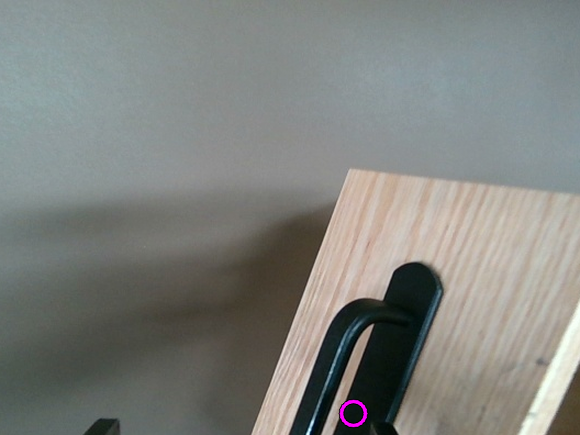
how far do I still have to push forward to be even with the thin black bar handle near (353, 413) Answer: About 3.0cm.
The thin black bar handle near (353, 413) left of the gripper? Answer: No.
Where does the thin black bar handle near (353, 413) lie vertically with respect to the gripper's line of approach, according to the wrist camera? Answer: Down by 2.0cm.
